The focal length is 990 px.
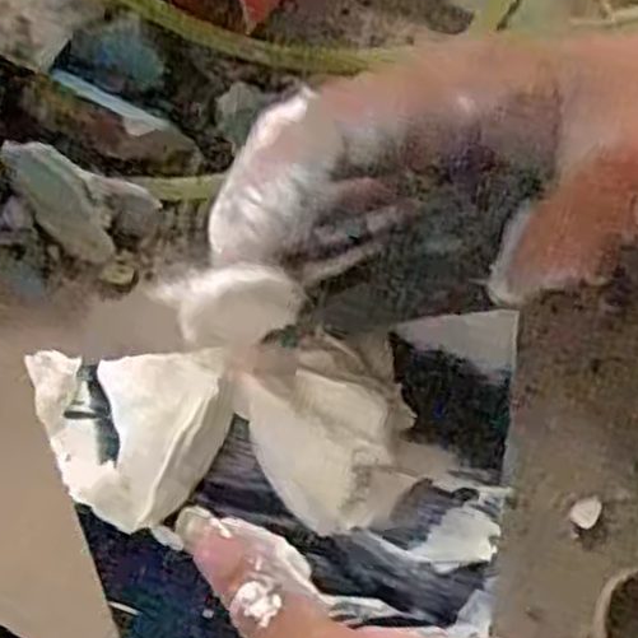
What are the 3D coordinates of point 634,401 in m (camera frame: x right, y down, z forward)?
(0.161, 0.043, 0.515)

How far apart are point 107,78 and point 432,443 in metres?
0.352

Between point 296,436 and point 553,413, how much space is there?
0.282 metres

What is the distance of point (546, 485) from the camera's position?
521 millimetres

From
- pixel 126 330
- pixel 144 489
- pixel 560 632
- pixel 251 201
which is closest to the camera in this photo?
pixel 251 201

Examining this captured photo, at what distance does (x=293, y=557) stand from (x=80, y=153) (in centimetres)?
34.5

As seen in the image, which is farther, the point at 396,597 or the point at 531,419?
the point at 531,419

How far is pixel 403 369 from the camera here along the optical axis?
0.291 m

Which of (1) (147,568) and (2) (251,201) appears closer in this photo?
(2) (251,201)

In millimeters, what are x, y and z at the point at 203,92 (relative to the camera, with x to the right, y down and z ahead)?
(-67, -129, 574)

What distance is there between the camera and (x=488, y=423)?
0.289 meters

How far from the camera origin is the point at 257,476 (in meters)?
0.284

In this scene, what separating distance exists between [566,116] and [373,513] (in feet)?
0.385

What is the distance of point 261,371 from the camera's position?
0.289 meters

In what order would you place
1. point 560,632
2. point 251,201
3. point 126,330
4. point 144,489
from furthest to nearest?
point 126,330 → point 560,632 → point 144,489 → point 251,201

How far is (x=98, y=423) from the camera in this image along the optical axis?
0.943 feet

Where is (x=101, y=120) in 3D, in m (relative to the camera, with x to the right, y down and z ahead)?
(-0.118, -0.108, 0.539)

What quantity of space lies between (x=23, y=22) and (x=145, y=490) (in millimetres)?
329

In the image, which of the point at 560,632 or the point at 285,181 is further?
the point at 560,632

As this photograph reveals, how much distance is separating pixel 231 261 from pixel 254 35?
0.380 m

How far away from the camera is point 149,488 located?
10.52 inches

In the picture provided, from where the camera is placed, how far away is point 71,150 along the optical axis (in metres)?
0.544

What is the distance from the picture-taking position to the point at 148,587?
27.0cm
